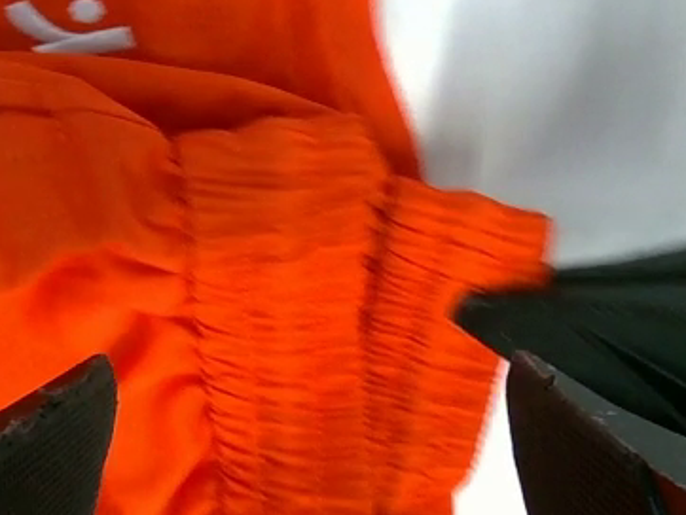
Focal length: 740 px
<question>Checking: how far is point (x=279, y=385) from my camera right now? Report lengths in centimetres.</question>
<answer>Around 23.4 centimetres.</answer>
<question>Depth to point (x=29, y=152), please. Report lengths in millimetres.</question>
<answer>Around 184 millimetres.</answer>
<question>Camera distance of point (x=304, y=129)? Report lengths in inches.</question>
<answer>Around 7.7 inches.</answer>
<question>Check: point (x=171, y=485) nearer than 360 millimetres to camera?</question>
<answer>Yes.</answer>
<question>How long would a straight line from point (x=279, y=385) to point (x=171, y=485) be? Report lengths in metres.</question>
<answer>Around 0.053 metres.</answer>
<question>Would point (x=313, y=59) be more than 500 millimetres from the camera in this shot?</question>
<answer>No.</answer>
